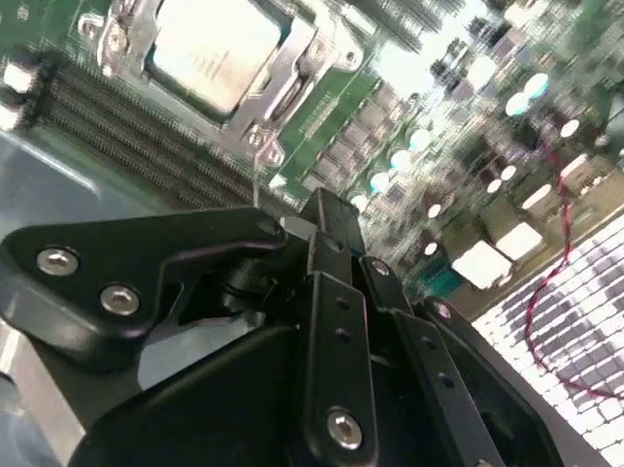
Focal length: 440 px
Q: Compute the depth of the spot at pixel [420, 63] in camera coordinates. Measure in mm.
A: It's roughly 183 mm from the lens.
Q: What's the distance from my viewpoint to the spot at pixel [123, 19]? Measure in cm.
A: 17.3 cm from the camera.
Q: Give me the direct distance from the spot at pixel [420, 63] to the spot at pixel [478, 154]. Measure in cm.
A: roughly 5.0 cm
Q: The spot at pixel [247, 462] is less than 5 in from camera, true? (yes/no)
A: Yes.
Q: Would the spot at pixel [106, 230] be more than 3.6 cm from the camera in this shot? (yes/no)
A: Yes.
